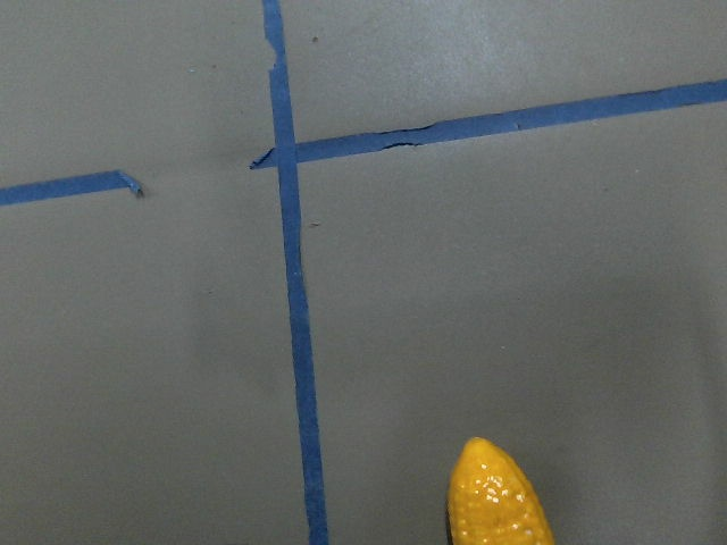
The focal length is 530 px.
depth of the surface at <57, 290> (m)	0.277
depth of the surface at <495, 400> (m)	0.245
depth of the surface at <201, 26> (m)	0.277
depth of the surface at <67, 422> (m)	0.272
